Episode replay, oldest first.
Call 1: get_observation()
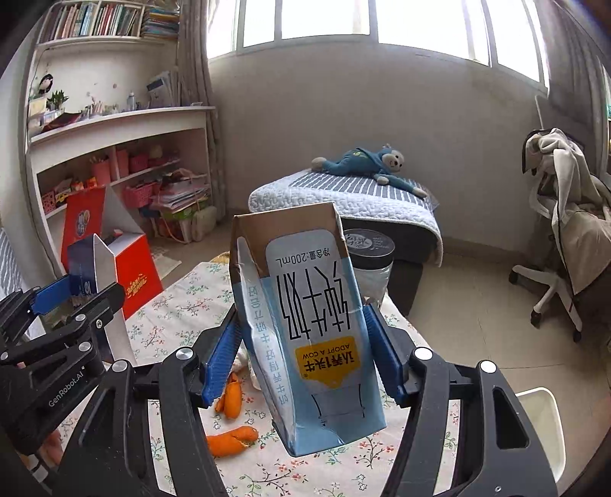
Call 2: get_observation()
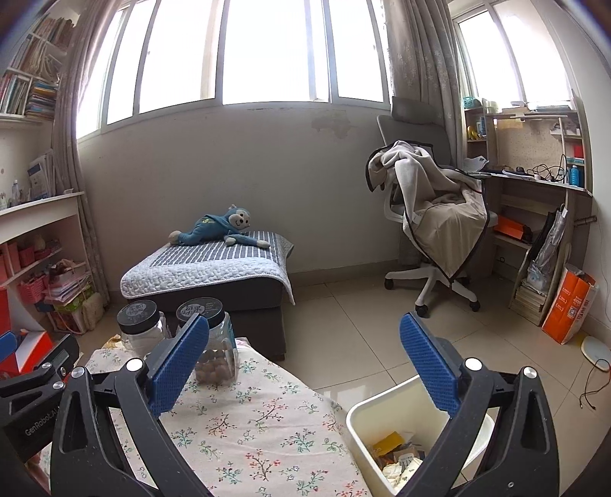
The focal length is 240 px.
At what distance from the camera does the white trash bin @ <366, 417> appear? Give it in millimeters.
346 millimetres
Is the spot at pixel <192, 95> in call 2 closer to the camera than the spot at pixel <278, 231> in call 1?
no
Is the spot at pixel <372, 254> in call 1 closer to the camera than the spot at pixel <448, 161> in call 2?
yes
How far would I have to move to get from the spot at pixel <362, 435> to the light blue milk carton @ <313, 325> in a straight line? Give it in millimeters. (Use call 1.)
61 millimetres
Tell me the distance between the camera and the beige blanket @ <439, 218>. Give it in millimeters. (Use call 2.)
814 millimetres
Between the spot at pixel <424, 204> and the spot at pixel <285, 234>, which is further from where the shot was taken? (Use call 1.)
the spot at pixel <424, 204>
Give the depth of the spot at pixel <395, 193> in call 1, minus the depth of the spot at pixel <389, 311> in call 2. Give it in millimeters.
-395 millimetres
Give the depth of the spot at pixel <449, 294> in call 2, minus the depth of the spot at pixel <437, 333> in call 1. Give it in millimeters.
468 millimetres
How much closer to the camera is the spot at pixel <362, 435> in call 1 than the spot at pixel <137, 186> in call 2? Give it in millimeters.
931 millimetres
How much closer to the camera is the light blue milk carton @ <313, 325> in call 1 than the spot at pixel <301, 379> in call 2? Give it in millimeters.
612 millimetres
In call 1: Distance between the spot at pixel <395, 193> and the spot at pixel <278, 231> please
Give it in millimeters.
662 millimetres
